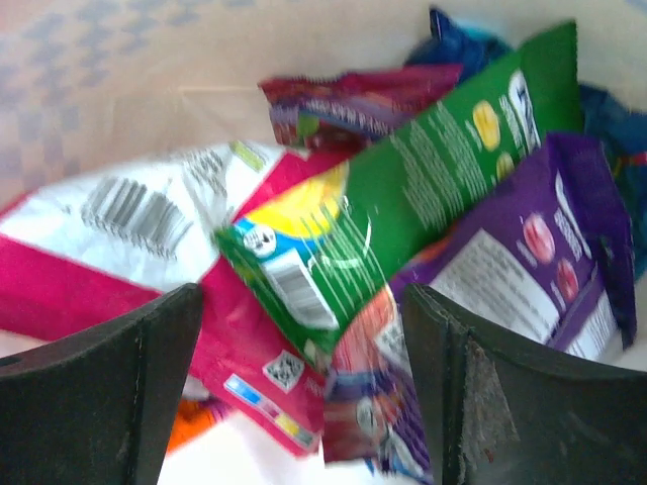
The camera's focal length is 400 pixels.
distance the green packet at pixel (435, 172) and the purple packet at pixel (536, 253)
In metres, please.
0.050 metres
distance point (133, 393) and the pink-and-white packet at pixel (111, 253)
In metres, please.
0.058 metres
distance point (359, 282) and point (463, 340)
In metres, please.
0.060 metres
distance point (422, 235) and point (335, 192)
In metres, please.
0.039 metres
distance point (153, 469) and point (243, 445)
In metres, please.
0.162 metres
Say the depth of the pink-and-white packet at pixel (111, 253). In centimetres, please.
13.3 centimetres
